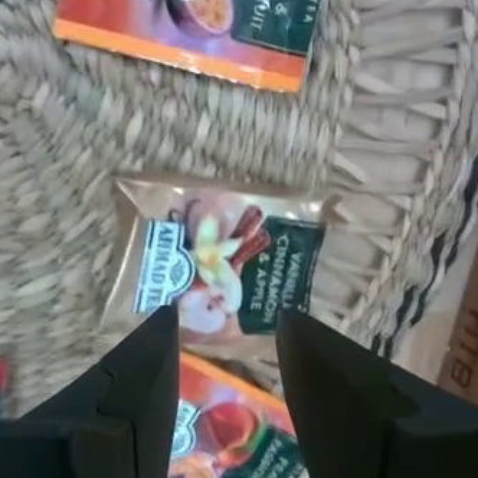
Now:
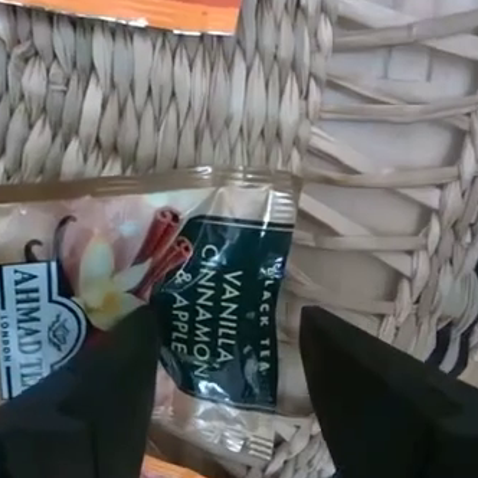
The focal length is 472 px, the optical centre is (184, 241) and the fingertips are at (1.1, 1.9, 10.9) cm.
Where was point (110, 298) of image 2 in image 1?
[212, 258]
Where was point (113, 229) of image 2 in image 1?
[220, 212]
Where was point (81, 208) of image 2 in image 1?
[204, 194]
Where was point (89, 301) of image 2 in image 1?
[200, 256]
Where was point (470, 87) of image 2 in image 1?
[431, 134]
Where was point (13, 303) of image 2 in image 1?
[156, 245]
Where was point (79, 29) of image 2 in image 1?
[201, 82]
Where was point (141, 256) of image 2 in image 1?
[235, 234]
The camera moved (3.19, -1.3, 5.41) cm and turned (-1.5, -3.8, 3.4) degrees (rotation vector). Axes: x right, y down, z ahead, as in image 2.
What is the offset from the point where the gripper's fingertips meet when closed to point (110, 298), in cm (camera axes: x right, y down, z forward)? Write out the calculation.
In image 1: (212, 258)
Lens distortion: small
Without the rotation = (212, 258) rotated by (1.5, 3.8, -3.4) degrees = (244, 243)
Parallax in x = 244 - 110 = 134 px
Pixels from centre = 244 - 184 = 60 px
Depth = (focal length * move right - pixels from centre * move ahead) / parallax = (472 * 3.19 - 60 * 5.41) / 134 = (1505.68 - 324.6) / 134 = 1181.08 / 134 = 8.8 cm
Right of the camera = (x - centre x) * depth / focal length = (110 - 184) * 8.8 / 472 = -1.4 cm
Down from the camera = (y - centre y) * depth / focal length = (298 - 241) * 8.8 / 472 = 1.1 cm
From the fingertips = (right, down, depth) - fingertips = (-1.4, 1.1, 8.8) - (1.1, 1.9, 10.9) = (-2.5, -0.8, -2.1) cm
Between the fingers? maybe
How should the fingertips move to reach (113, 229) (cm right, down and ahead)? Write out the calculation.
In image 1: (220, 212)
Lens distortion: small
Without the rotation = (220, 212) rotated by (1.5, 3.8, -3.4) degrees = (250, 196)
Parallax in x = 250 - 113 = 137 px
Pixels from centre = 250 - 184 = 66 px
Depth = (focal length * move right - pixels from centre * move ahead) / parallax = (472 * 3.19 - 66 * 5.41) / 137 = (1505.68 - 357.06) / 137 = 1148.62 / 137 = 8.4 cm
Right of the camera = (x - centre x) * depth / focal length = (113 - 184) * 8.4 / 472 = -1.3 cm
Down from the camera = (y - centre y) * depth / focal length = (229 - 241) * 8.4 / 472 = -0.2 cm
From the fingertips = (right, down, depth) - fingertips = (-1.3, -0.2, 8.4) - (1.1, 1.9, 10.9) = (-2.4, -2.1, -2.5) cm
Between the fingers? no
